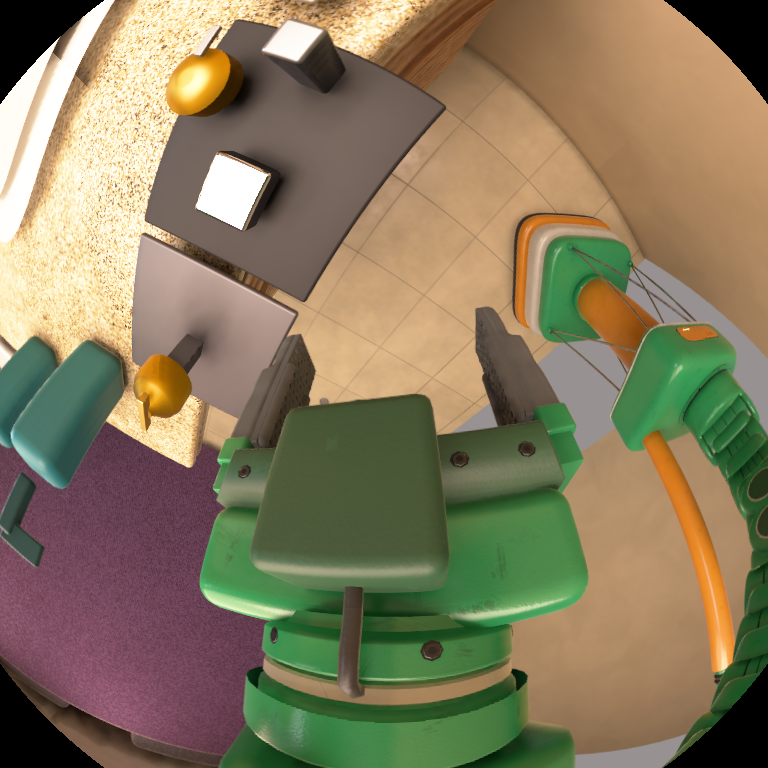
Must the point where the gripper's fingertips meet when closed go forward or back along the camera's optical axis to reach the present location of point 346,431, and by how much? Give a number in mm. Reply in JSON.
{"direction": "back", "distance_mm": 104}

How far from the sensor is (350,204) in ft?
0.503

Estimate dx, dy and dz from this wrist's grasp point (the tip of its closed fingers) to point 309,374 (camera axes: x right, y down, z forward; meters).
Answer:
(-0.046, 0.019, 0.003)

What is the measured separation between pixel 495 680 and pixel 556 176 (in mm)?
1307

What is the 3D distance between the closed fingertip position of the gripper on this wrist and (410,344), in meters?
1.192

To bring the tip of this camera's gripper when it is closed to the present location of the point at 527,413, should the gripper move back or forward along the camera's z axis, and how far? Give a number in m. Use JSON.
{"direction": "back", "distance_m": 0.071}

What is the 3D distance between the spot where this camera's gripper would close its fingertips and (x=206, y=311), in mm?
162

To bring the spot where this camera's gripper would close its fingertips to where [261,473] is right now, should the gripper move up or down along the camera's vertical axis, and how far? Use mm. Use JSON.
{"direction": "down", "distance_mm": 50}

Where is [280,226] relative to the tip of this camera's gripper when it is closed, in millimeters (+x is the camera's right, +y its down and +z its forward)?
(-72, -80, 5)

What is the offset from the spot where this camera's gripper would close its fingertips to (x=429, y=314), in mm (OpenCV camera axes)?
(197, -281, 1066)

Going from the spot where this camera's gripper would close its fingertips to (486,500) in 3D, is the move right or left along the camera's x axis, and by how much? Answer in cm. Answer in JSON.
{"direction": "right", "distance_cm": 2.0}

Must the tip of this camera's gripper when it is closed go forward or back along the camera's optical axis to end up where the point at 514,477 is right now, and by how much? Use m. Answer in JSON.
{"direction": "back", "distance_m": 0.096}

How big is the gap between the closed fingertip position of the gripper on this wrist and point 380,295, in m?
1.068

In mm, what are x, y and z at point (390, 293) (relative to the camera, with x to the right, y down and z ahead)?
(27, -379, 1159)

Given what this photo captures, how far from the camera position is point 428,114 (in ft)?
0.369

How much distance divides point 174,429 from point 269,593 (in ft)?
1.540

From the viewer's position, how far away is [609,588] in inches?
46.96

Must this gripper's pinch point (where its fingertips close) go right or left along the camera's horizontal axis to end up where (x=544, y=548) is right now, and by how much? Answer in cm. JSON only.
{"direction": "right", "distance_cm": 3.0}

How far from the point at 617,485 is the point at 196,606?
3.042m

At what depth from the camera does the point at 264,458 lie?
0.078 m
